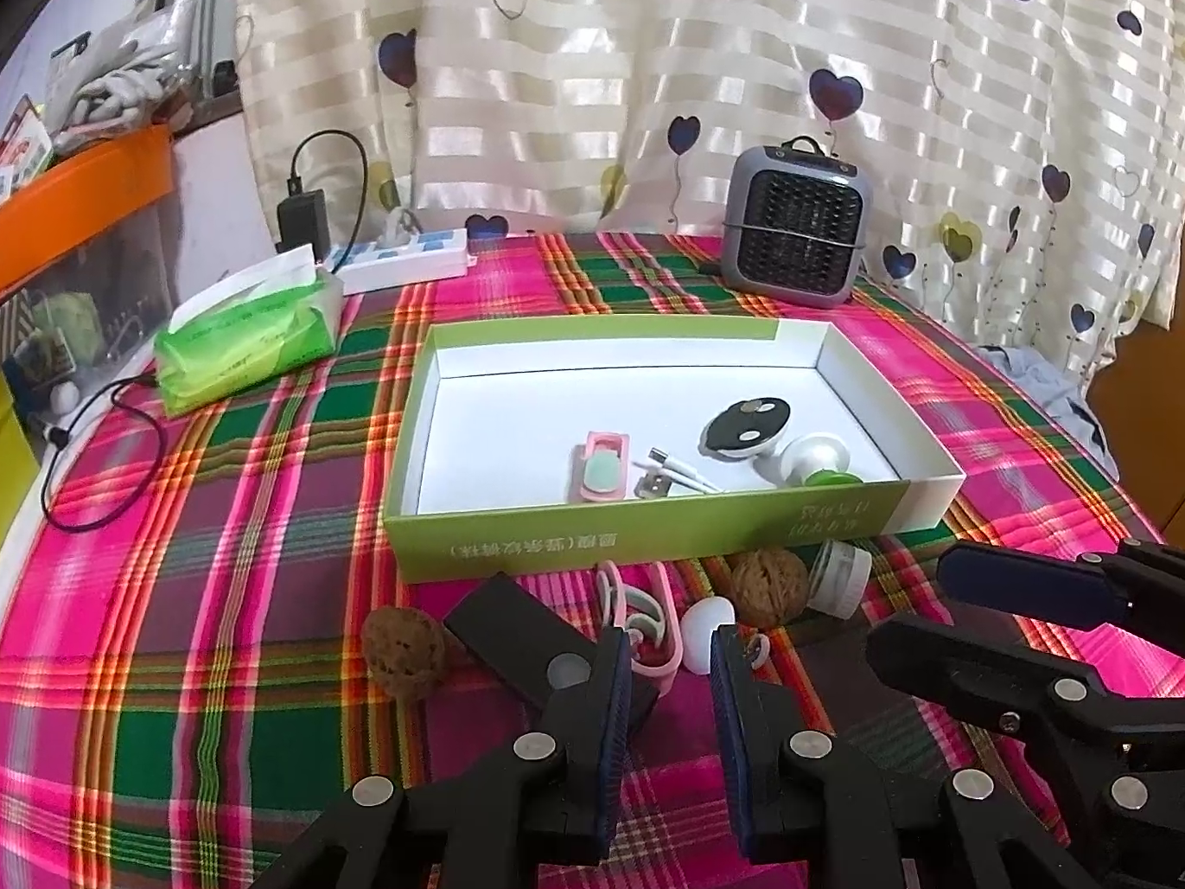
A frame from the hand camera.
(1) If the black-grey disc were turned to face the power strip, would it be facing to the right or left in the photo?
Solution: left
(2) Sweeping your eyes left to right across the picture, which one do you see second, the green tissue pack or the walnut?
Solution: the walnut
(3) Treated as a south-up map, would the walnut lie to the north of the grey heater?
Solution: yes
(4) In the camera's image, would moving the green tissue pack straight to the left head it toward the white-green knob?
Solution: no
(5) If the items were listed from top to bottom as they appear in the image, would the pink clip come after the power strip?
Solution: yes
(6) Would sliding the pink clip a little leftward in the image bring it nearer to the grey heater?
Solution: no
